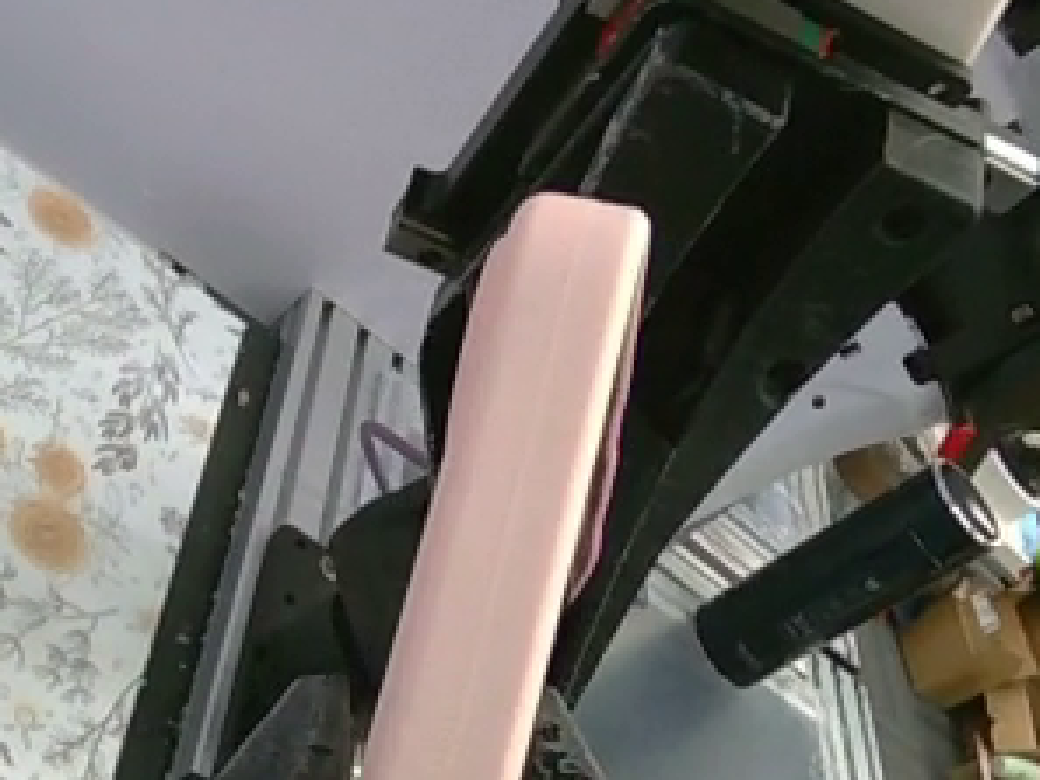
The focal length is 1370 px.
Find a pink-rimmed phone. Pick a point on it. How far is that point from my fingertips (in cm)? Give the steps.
Where the fingertips would meet: pixel (407, 711), depth ≈ 14.9 cm
Pink-rimmed phone: pixel (565, 274), depth ≈ 11.5 cm
Ahead = object depth − fingertip depth = 11.5 − 14.9 = -3.4 cm
Right of the fingertips ≈ 1.4 cm
Down from the fingertips ≈ -4.1 cm
Total distance = √(ahead² + right² + down²) = √((-3.4)² + 1.4² + (-4.1)²) = 5.5 cm
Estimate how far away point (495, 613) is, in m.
0.108
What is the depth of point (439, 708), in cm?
10.6
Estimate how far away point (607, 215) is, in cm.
11.6
